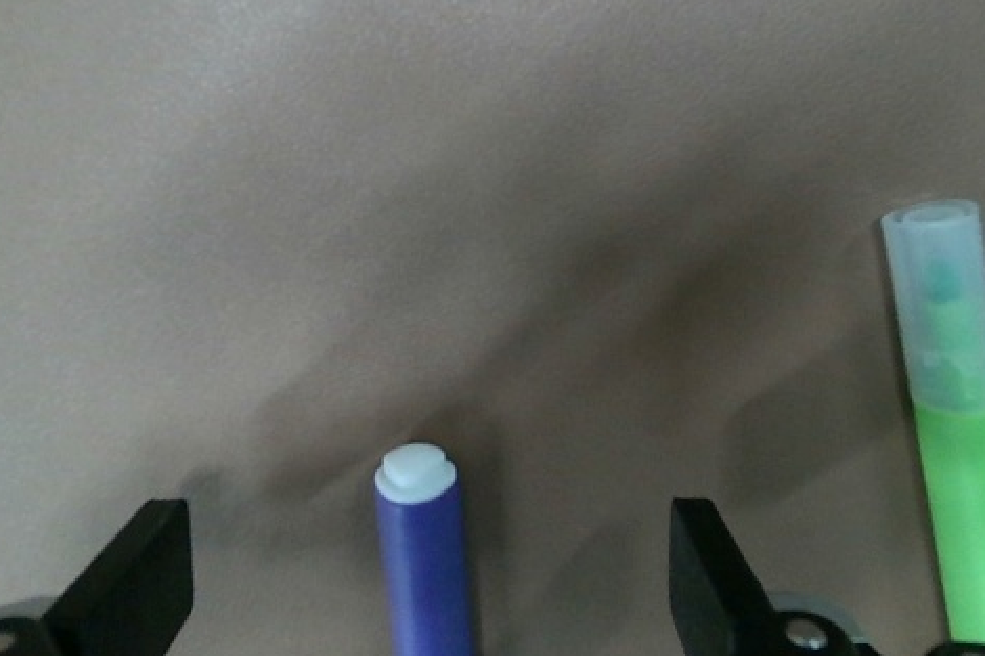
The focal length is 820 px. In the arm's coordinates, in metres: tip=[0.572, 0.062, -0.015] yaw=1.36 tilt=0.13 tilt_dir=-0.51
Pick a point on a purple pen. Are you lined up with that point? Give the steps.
Purple pen: pixel (428, 600)
Spot straight below the gripper: (431, 517)
Error right in the image ≈ 0.001 m
Error up in the image ≈ -0.010 m
Image right, in the arm's axes = (cos(yaw), sin(yaw)) = (cos(1.36), sin(1.36)) = (0.209, 0.978)
Image up, in the arm's axes = (-sin(yaw), cos(yaw)) = (-0.978, 0.209)
Move = error right * image right + error up * image up = 0.001 * (0.209, 0.978) + (-0.010) * (-0.978, 0.209) = (0.010, -0.001) m
Goal = tip + move = (0.572, 0.062) + (0.010, -0.001) = (0.582, 0.061) m
Length of the move = sqrt(0.010^2 + (-0.001)^2) = 0.010 m
Lined up (within 0.02 m)? 0.010 < 0.02, so yes
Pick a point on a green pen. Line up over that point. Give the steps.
Green pen: pixel (969, 476)
Spot straight below the gripper: (431, 517)
Error right in the image ≈ 0.100 m
Error up in the image ≈ 0.015 m
Image right, in the arm's axes = (cos(yaw), sin(yaw)) = (cos(1.36), sin(1.36)) = (0.209, 0.978)
Image up, in the arm's axes = (-sin(yaw), cos(yaw)) = (-0.978, 0.209)
Move = error right * image right + error up * image up = 0.100 * (0.209, 0.978) + 0.015 * (-0.978, 0.209) = (0.006, 0.101) m
Goal = tip + move = (0.572, 0.062) + (0.006, 0.101) = (0.578, 0.163) m
Length of the move = sqrt(0.006^2 + 0.101^2) = 0.101 m
Lined up before the move (within 0.02 m)? 0.101 >= 0.02, so no
